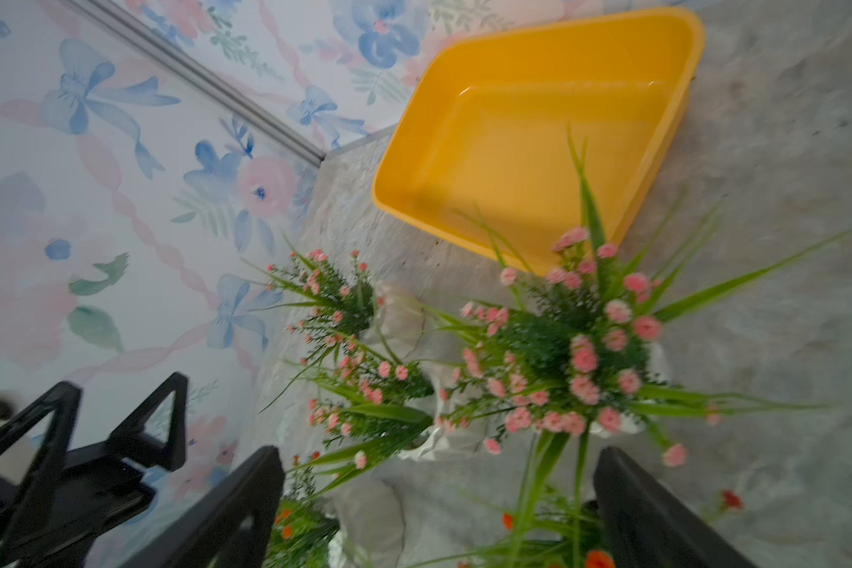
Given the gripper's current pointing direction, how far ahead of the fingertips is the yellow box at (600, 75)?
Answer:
15.2 in.
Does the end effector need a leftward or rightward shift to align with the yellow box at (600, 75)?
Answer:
Right.
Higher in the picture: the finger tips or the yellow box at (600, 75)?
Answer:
The yellow box at (600, 75).
